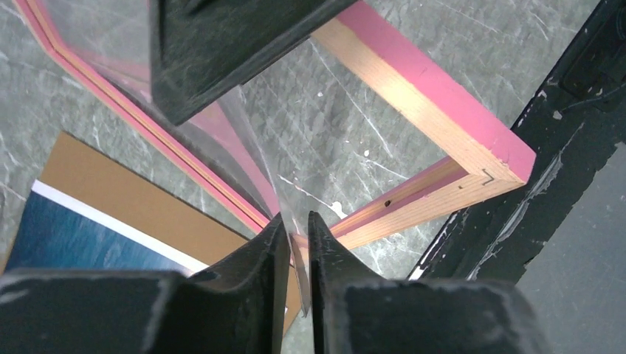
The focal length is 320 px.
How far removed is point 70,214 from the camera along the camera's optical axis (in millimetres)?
446

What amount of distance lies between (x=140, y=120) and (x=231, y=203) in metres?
0.162

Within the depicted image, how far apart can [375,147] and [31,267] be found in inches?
20.49

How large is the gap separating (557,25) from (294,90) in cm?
32.2

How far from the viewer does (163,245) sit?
440mm

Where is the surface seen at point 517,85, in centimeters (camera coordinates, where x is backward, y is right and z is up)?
(-38.4, 24.9, 11.3)

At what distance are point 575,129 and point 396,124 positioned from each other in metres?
0.214

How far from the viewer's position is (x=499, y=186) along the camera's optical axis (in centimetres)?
13.1

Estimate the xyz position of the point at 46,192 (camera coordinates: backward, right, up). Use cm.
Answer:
(-44.5, -37.5, -1.8)

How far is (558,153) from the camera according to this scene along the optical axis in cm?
38.4

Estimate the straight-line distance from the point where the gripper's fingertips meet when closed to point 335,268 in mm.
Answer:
69

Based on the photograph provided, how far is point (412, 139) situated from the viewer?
15.78 inches

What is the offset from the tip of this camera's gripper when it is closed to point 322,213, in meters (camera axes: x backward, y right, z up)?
(-0.271, 0.020, -0.028)

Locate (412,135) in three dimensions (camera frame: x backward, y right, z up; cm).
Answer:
(-40.0, 12.6, 5.5)

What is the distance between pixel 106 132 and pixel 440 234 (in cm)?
46.7

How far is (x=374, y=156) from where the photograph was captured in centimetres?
40.7

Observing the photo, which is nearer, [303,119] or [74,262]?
[303,119]

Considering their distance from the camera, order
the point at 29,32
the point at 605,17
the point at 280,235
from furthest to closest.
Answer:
the point at 29,32 → the point at 605,17 → the point at 280,235

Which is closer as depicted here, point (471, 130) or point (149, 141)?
point (471, 130)

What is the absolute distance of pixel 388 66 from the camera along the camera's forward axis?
0.112 meters

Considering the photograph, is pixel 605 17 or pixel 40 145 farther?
pixel 40 145

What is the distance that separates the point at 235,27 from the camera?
3.40 inches

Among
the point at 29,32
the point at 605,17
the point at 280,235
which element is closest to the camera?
the point at 280,235

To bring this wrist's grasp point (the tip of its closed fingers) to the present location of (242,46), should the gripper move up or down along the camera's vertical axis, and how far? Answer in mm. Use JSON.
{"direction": "up", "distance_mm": 54}

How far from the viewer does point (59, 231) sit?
450 mm

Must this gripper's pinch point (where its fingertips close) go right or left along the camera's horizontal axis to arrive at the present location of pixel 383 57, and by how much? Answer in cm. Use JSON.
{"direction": "right", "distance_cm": 3.1}

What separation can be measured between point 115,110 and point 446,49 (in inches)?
16.99
